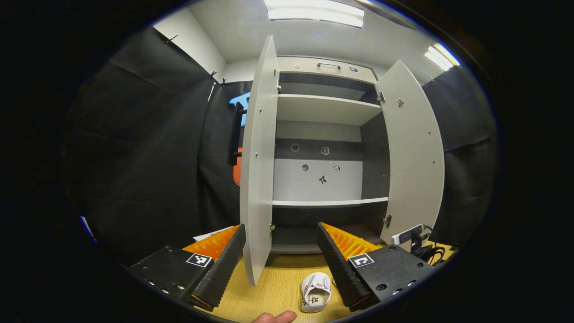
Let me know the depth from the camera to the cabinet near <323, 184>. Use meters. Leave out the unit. 0.721
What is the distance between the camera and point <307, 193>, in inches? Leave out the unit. 28.5
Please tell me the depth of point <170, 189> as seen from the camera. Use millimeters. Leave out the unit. 563
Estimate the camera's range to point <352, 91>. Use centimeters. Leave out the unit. 61.6
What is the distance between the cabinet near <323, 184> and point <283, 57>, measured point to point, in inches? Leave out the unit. 30.7
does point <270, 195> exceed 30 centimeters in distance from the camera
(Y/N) Y.
